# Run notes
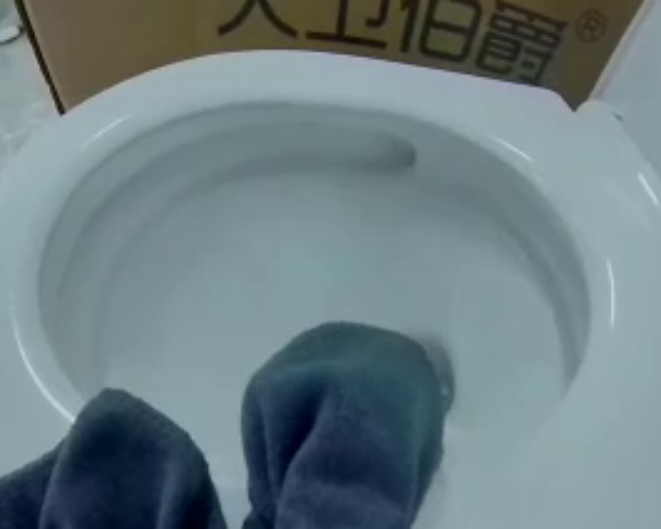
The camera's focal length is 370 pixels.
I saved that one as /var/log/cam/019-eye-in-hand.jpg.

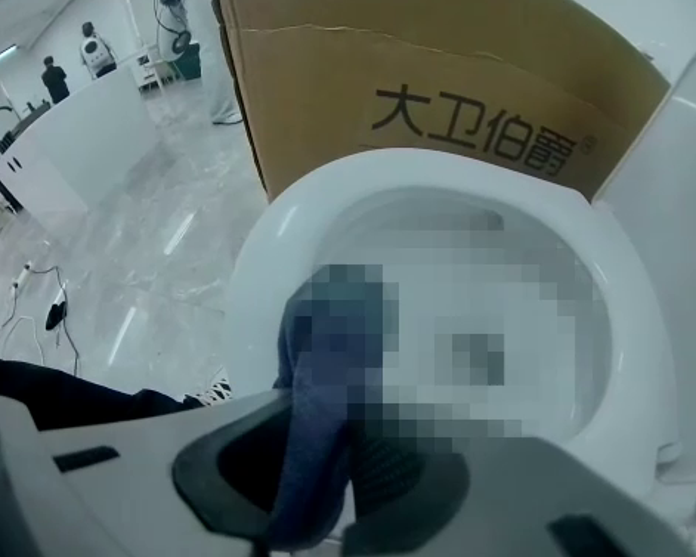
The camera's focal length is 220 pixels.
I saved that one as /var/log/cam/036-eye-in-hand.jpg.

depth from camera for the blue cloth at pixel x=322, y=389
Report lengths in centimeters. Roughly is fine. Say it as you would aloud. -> Nine centimetres.
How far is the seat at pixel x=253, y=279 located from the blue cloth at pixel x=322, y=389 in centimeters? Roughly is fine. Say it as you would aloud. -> Nine centimetres.
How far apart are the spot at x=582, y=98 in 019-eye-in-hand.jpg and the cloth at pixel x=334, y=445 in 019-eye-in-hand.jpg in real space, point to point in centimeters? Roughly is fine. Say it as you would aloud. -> Forty-seven centimetres.
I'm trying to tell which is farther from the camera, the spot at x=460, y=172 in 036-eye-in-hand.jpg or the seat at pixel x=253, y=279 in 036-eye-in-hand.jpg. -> The spot at x=460, y=172 in 036-eye-in-hand.jpg.
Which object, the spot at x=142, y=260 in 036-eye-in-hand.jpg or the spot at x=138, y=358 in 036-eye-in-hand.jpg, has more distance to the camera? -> The spot at x=142, y=260 in 036-eye-in-hand.jpg.
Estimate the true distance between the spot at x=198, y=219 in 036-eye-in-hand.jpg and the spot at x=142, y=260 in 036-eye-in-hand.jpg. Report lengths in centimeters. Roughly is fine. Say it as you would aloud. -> Twenty-five centimetres.
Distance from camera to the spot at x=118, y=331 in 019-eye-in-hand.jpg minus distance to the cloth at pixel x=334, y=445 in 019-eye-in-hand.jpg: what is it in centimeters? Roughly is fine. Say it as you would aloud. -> Fourteen centimetres.
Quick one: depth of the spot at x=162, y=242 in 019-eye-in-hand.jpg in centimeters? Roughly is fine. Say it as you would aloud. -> Twenty-eight centimetres.
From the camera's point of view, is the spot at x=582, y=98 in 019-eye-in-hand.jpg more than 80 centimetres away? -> No.
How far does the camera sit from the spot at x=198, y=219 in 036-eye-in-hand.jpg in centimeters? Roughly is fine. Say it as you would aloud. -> Sixty-nine centimetres.
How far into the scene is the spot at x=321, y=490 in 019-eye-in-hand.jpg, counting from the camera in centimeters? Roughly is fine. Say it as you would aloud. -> Nine centimetres.
